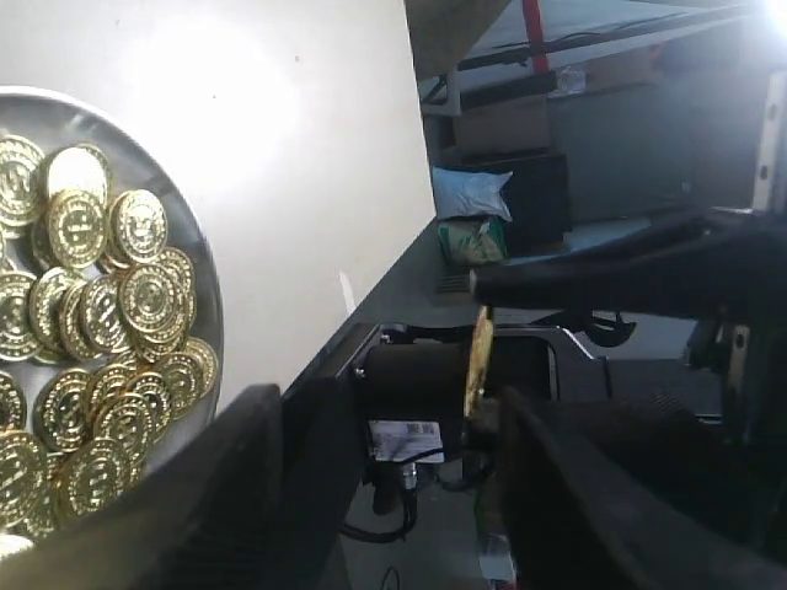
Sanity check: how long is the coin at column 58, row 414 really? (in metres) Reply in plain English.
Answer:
The estimated length of the coin at column 58, row 414 is 0.032 m.
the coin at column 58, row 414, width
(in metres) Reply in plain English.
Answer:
Measured across, the coin at column 58, row 414 comes to 0.021 m.
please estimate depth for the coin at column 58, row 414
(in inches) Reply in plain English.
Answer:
From the viewpoint of this photo, the coin at column 58, row 414 is 10.2 in away.
